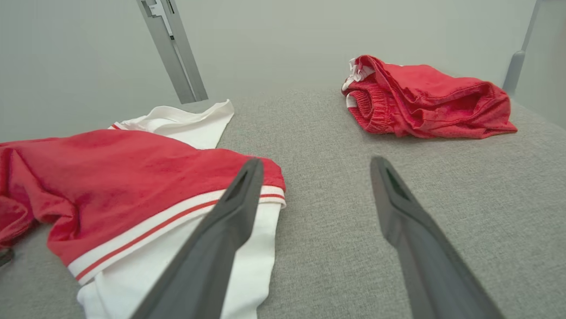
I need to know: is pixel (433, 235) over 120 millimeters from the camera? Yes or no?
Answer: no
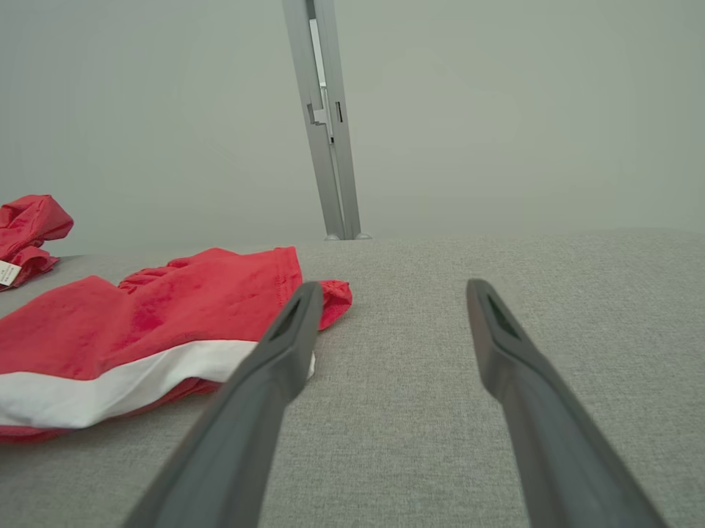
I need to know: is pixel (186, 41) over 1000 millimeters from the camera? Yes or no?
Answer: no
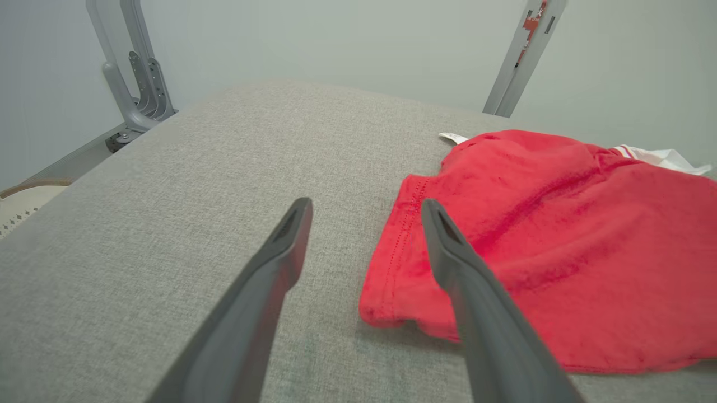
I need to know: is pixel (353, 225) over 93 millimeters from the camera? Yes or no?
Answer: yes
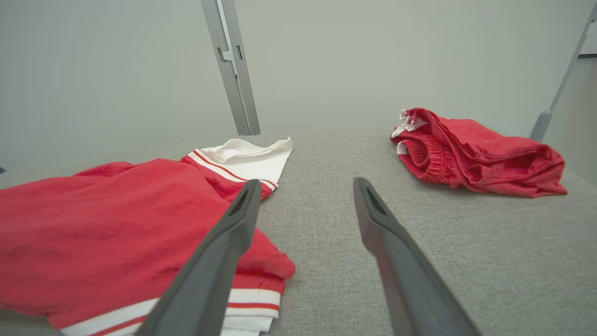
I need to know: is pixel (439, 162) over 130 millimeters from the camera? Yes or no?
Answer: yes
